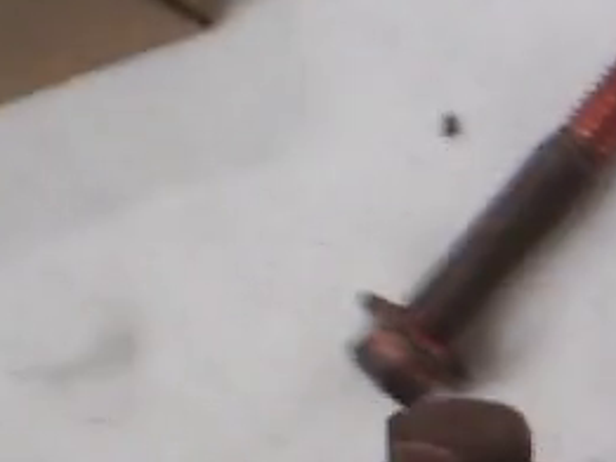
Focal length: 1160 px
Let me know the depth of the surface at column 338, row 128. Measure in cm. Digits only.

15.8

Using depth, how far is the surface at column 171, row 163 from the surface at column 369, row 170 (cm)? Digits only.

3.1

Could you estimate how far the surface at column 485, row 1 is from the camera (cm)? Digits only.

14.9

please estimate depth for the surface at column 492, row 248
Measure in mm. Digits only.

143

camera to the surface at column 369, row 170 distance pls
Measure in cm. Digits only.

15.5

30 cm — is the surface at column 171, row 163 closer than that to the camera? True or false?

True

